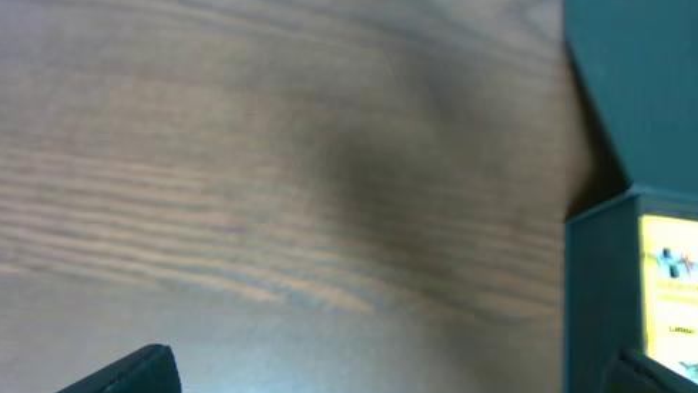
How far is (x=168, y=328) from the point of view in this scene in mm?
297

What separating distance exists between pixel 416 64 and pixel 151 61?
19.5cm

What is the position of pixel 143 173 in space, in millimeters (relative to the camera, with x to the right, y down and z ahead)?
(-138, -16, 324)

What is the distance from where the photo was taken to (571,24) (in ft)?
1.218

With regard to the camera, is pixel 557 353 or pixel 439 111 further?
pixel 439 111

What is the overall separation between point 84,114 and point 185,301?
15.0 centimetres

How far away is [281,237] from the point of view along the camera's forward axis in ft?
1.034

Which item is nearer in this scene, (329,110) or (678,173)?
(678,173)

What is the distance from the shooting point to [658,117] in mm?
299

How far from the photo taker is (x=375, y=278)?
0.309 m

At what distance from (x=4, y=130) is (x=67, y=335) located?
0.480 ft

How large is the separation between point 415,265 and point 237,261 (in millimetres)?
118

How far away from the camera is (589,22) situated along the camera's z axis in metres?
0.373

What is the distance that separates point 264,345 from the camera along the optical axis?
296mm

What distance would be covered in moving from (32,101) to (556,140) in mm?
376

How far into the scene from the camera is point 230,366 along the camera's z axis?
0.956 ft

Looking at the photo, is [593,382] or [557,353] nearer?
[593,382]

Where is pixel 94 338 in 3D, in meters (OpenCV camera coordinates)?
(-0.155, 0.087, 0.294)

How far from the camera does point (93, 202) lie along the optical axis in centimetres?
31.7

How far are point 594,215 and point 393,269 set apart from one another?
13.5cm

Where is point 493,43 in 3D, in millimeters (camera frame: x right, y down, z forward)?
(116, -123, 365)

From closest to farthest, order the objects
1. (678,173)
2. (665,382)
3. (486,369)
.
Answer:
1. (665,382)
2. (678,173)
3. (486,369)

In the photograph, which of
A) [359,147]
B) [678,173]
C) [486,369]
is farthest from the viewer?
[359,147]
